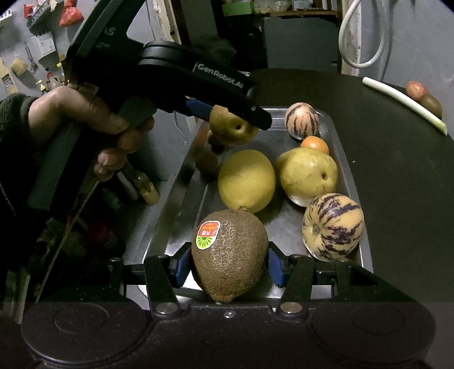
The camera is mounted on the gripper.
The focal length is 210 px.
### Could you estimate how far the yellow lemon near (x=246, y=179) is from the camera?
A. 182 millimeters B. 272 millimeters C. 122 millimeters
A.

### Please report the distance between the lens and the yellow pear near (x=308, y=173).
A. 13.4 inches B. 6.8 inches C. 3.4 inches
B.

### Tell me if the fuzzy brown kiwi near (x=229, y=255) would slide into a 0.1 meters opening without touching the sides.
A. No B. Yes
B.

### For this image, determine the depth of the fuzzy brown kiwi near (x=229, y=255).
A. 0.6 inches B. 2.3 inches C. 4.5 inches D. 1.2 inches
C.

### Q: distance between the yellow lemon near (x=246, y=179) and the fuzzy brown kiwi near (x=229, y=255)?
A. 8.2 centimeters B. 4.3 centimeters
A.

